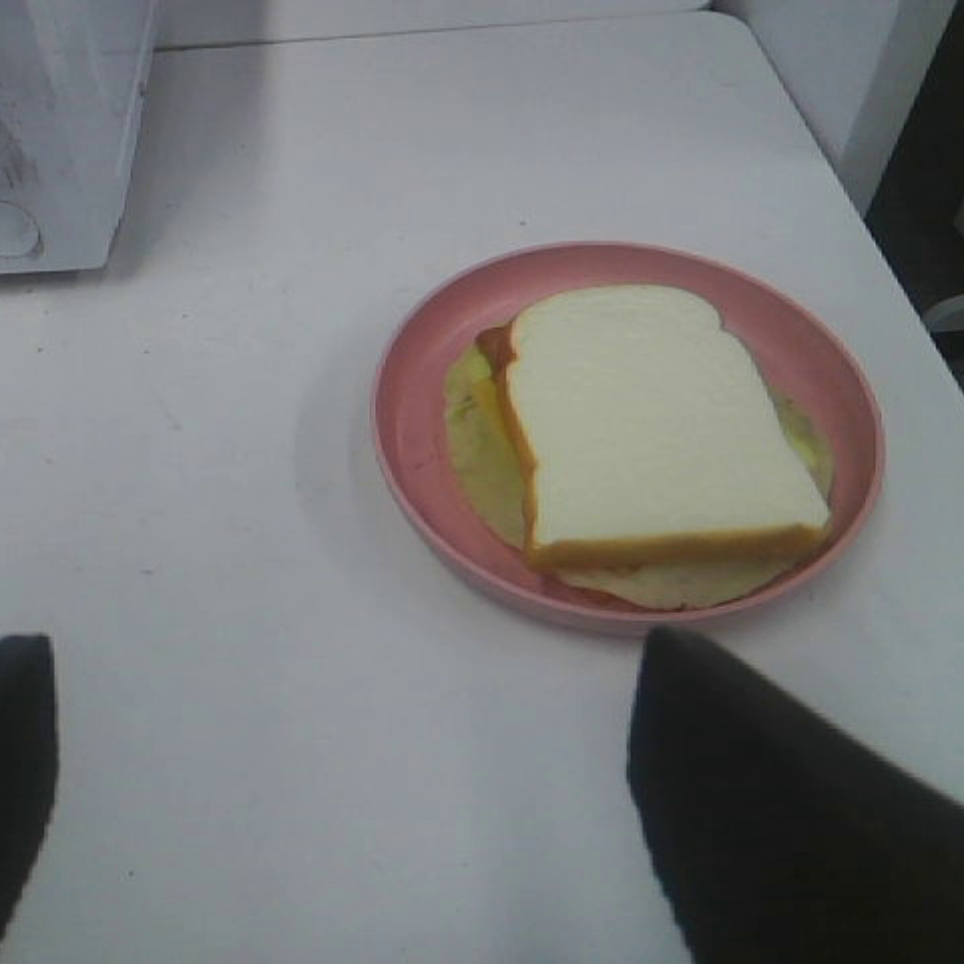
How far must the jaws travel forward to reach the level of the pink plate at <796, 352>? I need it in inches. Approximately 13.0 in.
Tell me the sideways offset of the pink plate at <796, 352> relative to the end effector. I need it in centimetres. Right 20.9 cm.
